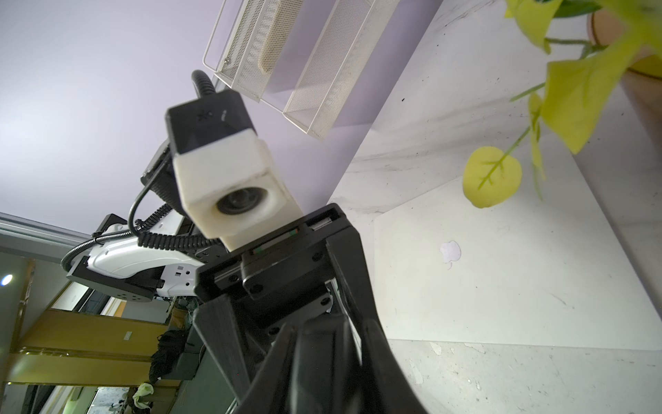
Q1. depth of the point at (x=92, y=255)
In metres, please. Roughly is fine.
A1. 0.32

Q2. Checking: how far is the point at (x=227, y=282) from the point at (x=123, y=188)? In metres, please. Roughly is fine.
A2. 0.66

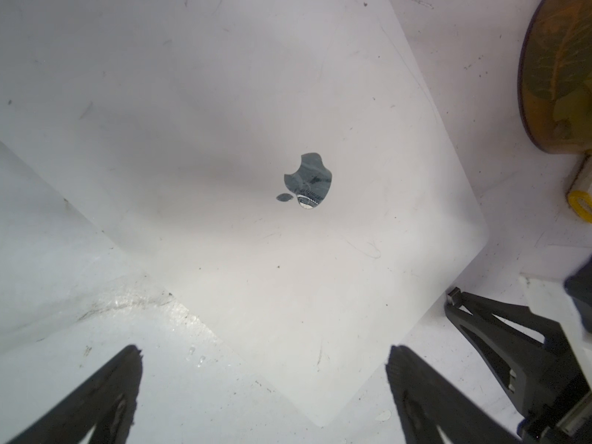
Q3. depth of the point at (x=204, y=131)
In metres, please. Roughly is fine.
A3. 0.14

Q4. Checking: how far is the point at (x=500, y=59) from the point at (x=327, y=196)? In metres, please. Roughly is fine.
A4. 0.19

